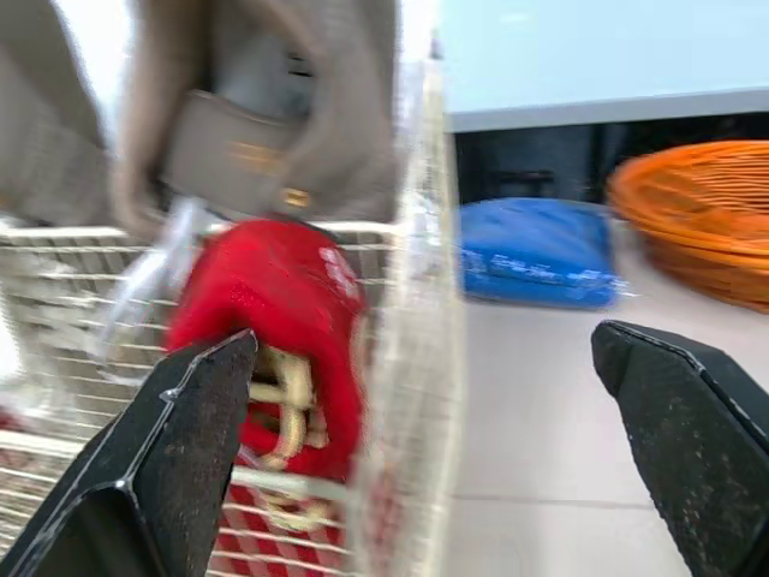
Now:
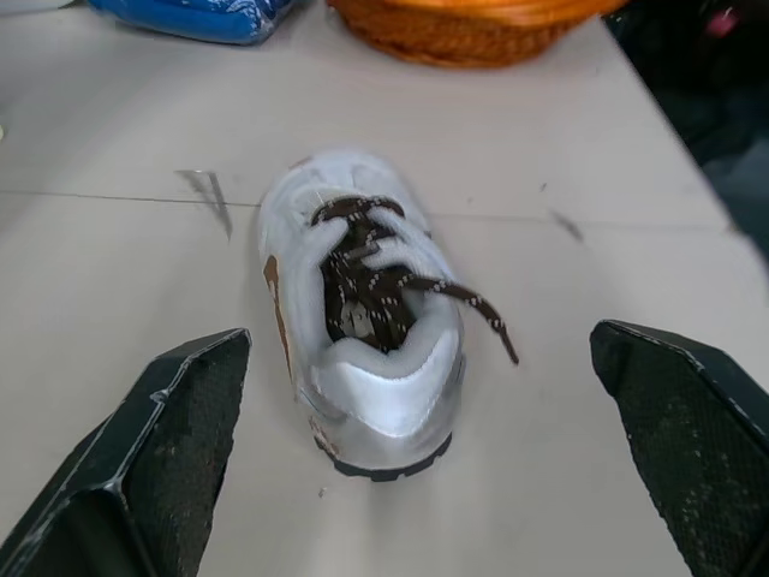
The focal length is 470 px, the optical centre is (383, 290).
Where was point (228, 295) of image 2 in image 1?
out of view
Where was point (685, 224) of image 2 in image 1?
out of view
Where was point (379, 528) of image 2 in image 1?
out of view
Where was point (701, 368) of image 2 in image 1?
on the gripper
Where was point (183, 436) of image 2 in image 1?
on the gripper
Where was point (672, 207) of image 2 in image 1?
out of view
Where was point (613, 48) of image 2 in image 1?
out of view
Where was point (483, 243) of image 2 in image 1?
out of view
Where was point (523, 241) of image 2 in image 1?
out of view
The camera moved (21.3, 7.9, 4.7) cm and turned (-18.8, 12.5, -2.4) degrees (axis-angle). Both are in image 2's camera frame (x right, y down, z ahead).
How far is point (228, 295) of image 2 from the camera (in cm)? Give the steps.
In image 1: out of view, so can't triangulate
Depth by eye ≈ 21.0 cm
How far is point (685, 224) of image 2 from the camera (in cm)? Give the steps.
In image 1: out of view, so can't triangulate
Depth by eye ≈ 24.8 cm
